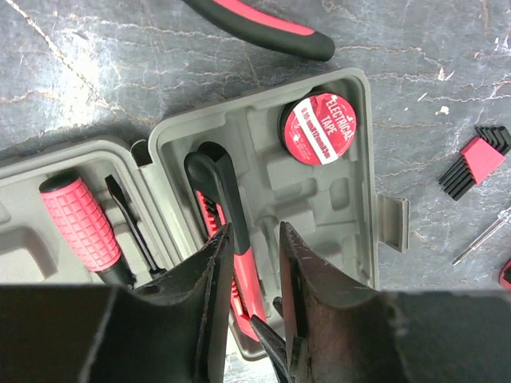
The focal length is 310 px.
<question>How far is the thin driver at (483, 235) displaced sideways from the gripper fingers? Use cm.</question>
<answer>right by 21.0 cm</answer>
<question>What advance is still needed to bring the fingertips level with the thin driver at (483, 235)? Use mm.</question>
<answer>roughly 74 mm</answer>
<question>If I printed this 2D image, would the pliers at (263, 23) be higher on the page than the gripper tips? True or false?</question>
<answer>true</answer>
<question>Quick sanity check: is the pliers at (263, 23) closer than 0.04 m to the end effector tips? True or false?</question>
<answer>false</answer>
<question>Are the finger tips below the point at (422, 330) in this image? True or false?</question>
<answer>false</answer>
